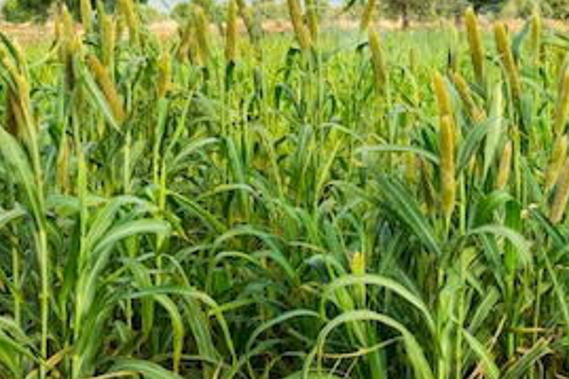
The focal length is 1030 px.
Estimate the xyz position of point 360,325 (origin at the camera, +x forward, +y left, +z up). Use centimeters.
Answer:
(175, -13, -23)

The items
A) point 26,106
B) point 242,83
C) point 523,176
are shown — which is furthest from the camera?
point 242,83

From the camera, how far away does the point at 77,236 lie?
1.72 metres

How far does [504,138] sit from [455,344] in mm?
409

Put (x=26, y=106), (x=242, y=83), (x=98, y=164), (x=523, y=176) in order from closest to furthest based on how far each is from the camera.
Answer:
(x=26, y=106) → (x=523, y=176) → (x=98, y=164) → (x=242, y=83)

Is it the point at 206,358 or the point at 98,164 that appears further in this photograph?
the point at 98,164

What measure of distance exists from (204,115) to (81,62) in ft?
2.85

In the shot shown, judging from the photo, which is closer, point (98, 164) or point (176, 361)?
point (176, 361)

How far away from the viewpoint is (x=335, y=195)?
2.55 metres

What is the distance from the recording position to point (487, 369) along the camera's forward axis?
1.68 meters

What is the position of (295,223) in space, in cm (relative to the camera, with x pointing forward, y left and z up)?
(219, -2, -7)

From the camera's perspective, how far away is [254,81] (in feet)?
9.14

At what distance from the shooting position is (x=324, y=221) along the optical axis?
212 centimetres

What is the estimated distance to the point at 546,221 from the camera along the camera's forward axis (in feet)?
5.91

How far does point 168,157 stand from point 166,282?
44cm

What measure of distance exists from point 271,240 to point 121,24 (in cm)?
94

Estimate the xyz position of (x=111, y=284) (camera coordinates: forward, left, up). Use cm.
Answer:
(212, 35, -19)

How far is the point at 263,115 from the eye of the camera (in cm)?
286

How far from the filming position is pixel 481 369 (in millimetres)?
1844

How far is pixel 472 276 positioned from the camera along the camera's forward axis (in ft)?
5.94

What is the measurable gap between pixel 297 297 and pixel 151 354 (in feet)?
1.10

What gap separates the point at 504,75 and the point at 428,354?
0.62m

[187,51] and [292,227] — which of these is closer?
[292,227]
